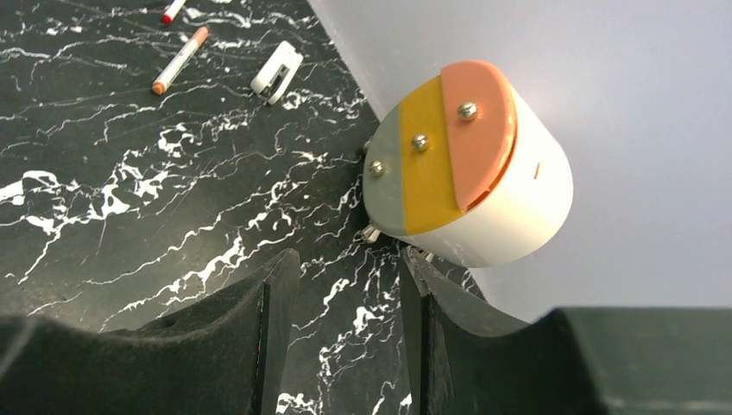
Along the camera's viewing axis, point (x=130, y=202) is 0.34 m out.
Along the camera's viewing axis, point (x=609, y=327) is 0.03 m out.
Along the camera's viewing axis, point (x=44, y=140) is 0.31 m out.
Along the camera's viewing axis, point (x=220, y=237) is 0.39 m out.
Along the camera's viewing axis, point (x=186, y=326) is 0.07 m out.
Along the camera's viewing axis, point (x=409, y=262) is 0.12 m out.
